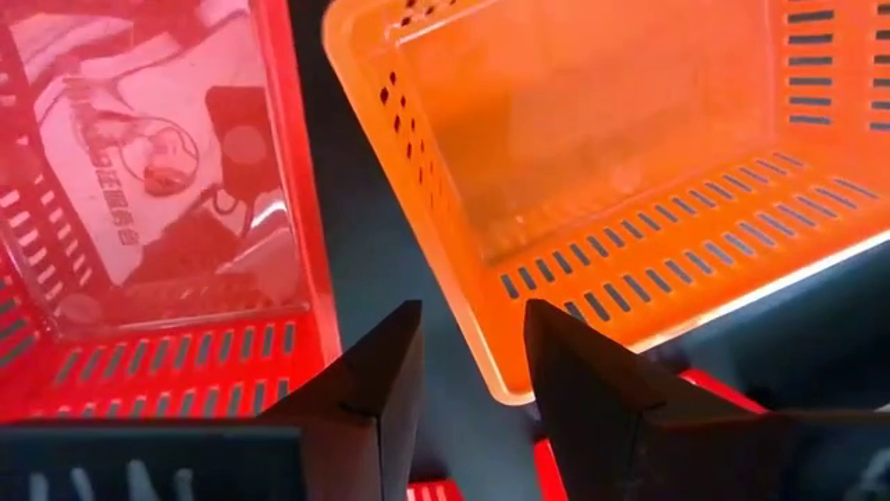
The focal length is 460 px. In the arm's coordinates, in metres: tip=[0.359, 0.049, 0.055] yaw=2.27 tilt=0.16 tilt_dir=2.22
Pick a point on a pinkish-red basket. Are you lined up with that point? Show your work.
Pinkish-red basket: at (153, 181)
Going straight down, the gripper lands at: (444, 242)
Offset right in the image ≈ -0.090 m
Offset up in the image ≈ 0.027 m
Image right, in the arm's axes = (cos(yaw), sin(yaw)) = (cos(2.27), sin(2.27)) = (-0.644, 0.765)
Image up, in the arm's axes = (-sin(yaw), cos(yaw)) = (-0.765, -0.644)
Move = offset right × image right + offset up × image up = -0.090 × (-0.644, 0.765) + 0.027 × (-0.765, -0.644) = (0.037, -0.086) m
Goal = tip + move = (0.359, 0.049) + (0.037, -0.086) = (0.396, -0.037) m
Length of the move = √(0.037² + (-0.086)²) = 0.094 m
Lined up (within 0.02 m)? 0.094 ≥ 0.02, so no
